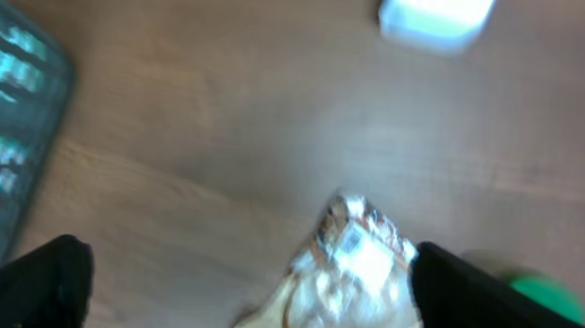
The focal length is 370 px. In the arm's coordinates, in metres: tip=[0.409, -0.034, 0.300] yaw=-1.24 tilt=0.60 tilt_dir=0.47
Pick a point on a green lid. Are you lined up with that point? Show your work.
Green lid: pixel (547, 292)
Going straight down, the gripper lands at: (273, 198)
Gap right in the picture ≈ 0.215 m
Gap up in the picture ≈ -0.066 m
Picture right, in the arm's axes = (cos(yaw), sin(yaw)) = (cos(-1.24), sin(-1.24)) = (0.325, -0.946)
Picture up, in the arm's axes = (-sin(yaw), cos(yaw)) = (0.946, 0.325)
Move = gap right × picture right + gap up × picture up = 0.215 × (0.325, -0.946) + (-0.066) × (0.946, 0.325) = (0.007, -0.225) m
Target = tip + move = (0.409, -0.034) + (0.007, -0.225) = (0.416, -0.259) m
Length of the move = √(0.007² + (-0.225)²) = 0.225 m
Lined up (within 0.02 m)? 0.225 ≥ 0.02, so no
